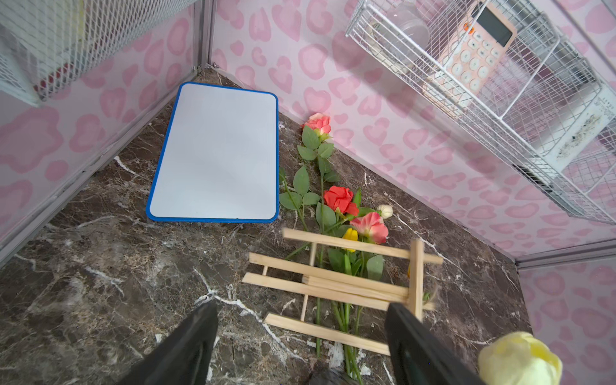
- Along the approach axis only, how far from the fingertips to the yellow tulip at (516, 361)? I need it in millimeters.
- 12 millimeters
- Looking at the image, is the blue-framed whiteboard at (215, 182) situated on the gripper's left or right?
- left
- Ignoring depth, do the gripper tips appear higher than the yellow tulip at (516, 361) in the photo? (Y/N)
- Y
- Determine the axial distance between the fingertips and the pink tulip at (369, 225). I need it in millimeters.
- 331 millimeters
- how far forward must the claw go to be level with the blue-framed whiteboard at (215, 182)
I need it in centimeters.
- 28.7 centimeters
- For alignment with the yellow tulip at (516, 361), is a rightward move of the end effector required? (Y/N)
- Y
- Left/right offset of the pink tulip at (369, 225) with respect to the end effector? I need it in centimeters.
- 15.0 centimeters right
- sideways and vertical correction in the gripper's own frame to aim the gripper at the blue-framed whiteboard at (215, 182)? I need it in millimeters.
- 152 millimeters left / 71 millimeters down
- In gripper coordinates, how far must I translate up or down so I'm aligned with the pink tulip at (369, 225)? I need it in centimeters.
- 18.9 centimeters down
